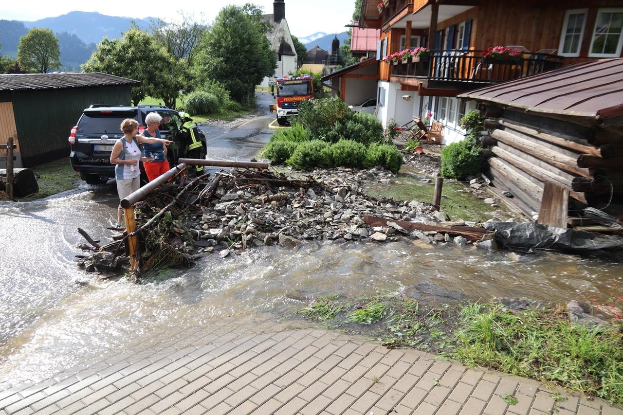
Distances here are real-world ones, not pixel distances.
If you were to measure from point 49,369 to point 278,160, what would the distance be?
11.1 metres

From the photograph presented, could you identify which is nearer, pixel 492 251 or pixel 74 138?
pixel 492 251

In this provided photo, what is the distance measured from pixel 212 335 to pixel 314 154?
953cm

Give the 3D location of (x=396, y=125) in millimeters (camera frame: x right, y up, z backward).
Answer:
(3950, 3782, -20000)

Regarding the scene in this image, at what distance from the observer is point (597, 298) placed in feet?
17.8

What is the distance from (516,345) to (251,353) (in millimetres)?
2445

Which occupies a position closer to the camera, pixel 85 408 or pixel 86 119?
pixel 85 408

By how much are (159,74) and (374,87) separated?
14748 mm

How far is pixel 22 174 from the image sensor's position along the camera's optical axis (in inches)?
393

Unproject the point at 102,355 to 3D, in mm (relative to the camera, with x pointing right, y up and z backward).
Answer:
(-2001, -1424, -4148)

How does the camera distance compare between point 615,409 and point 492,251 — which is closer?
point 615,409

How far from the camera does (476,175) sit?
12898 millimetres

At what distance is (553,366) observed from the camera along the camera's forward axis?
3707 millimetres

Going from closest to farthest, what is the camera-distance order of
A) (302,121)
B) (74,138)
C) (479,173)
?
(74,138) → (479,173) → (302,121)

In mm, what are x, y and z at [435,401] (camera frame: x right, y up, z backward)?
(953, -1488, -3314)

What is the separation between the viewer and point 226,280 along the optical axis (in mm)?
5871

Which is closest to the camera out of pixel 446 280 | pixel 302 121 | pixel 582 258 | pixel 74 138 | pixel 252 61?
pixel 446 280

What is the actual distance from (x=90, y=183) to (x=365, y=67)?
21.9 metres

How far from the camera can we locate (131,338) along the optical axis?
4465 millimetres

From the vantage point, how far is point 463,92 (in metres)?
13.8

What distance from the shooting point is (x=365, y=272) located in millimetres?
6020

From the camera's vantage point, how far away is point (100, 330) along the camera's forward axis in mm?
4641

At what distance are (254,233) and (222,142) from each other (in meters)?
13.7
